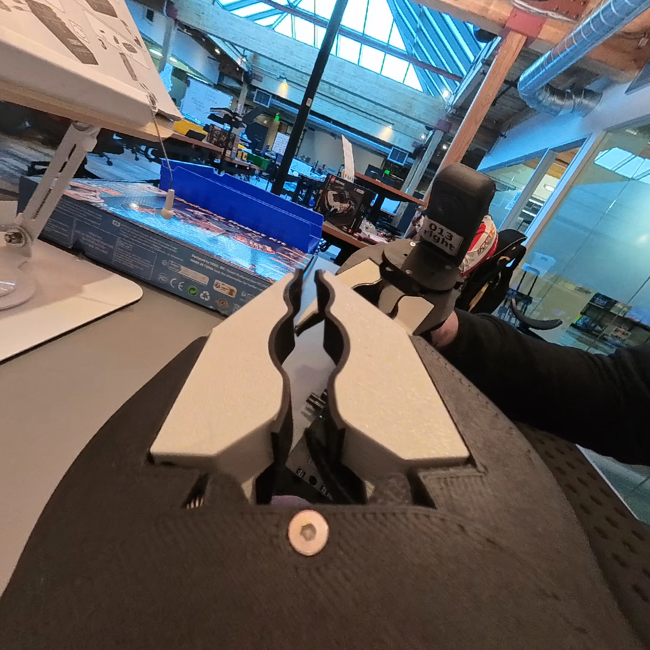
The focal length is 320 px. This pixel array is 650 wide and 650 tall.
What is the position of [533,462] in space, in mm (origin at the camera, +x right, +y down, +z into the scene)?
(40, 26, 66)

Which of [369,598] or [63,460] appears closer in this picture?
[369,598]

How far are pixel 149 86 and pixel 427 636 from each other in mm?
403

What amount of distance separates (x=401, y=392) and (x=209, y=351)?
0.052m

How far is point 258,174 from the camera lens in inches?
167.31

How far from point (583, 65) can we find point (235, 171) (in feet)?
12.424

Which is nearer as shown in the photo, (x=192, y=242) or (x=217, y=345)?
(x=217, y=345)

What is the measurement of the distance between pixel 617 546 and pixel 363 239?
1.678 m

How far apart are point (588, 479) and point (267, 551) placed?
0.419 m

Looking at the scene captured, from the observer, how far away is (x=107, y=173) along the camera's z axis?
3170mm

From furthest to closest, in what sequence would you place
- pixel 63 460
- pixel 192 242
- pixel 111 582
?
pixel 192 242
pixel 63 460
pixel 111 582

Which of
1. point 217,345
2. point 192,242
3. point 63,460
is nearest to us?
point 217,345

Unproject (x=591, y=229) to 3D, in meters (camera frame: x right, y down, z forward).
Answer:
(2.474, -0.913, 3.089)

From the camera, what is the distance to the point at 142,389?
3.05 inches

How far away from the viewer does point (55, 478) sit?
15.9cm

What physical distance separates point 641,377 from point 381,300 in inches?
12.52

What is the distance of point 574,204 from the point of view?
3493mm

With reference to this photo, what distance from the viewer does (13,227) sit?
0.284 meters

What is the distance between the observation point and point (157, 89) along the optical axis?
0.299 metres

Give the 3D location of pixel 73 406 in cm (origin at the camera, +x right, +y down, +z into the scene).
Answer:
(-15.6, 4.9, 19.4)

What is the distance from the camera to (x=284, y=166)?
61.75 inches

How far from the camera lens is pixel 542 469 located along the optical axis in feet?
0.214

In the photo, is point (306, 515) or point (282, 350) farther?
point (282, 350)
